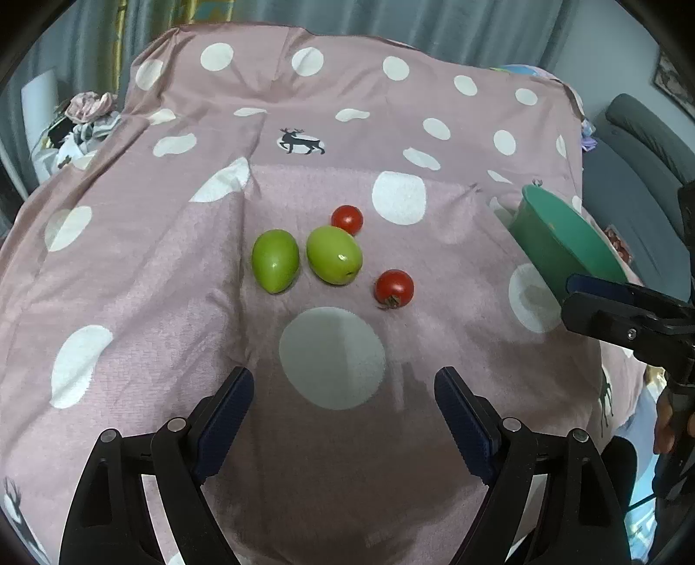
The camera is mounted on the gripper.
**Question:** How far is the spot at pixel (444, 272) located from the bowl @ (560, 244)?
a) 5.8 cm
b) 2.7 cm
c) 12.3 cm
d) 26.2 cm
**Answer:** c)

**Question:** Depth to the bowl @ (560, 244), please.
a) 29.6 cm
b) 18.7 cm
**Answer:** b)

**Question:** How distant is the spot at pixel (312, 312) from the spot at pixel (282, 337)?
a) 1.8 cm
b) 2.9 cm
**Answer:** b)

